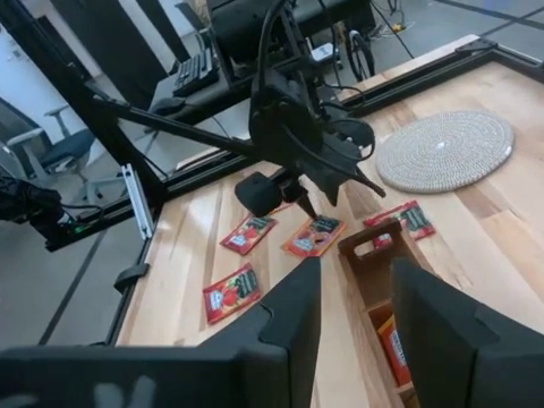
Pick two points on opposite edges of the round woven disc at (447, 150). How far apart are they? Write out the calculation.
Real size ~ 19.6 cm
Edge pixels: (376, 170), (514, 133)
Size in the image = sqrt((514 - 376)**2 + (170 - 133)**2) = 143 px
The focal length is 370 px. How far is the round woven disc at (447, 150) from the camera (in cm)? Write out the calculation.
Distance from the camera = focal length * real size / size in the image = 370 * 19.6 / 143 = 50.7 cm
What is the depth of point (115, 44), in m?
3.572
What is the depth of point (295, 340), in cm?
6.3
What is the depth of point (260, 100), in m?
0.306
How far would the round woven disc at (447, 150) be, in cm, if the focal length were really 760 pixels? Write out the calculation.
Distance from the camera = focal length * real size / size in the image = 760 * 19.6 / 143 = 104.2 cm
